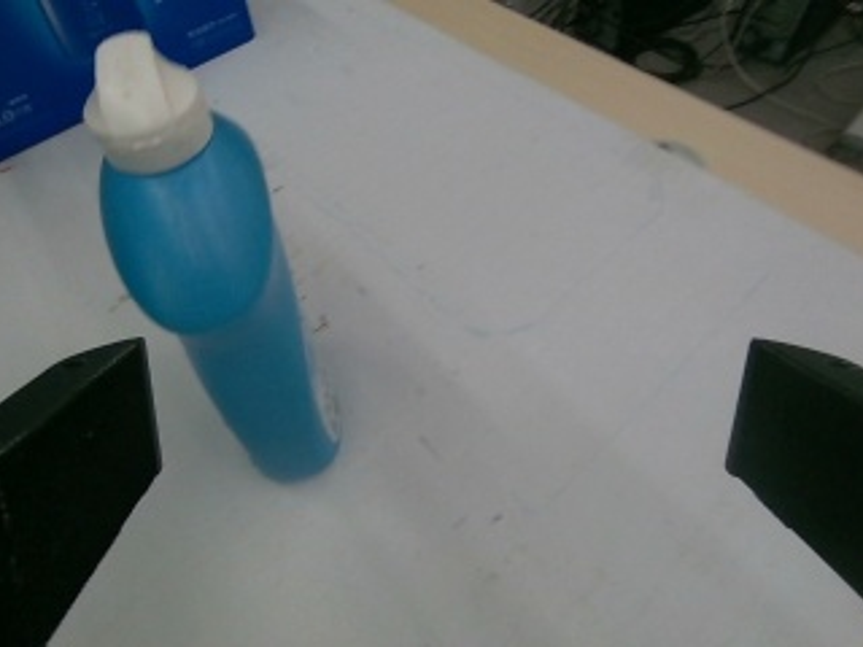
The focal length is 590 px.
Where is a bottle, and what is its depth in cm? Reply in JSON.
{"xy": [184, 195], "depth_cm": 16.3}
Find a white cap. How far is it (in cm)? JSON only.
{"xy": [146, 117], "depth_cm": 15.1}
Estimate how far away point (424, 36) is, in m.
0.51
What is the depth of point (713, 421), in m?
0.29
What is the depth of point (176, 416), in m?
0.32
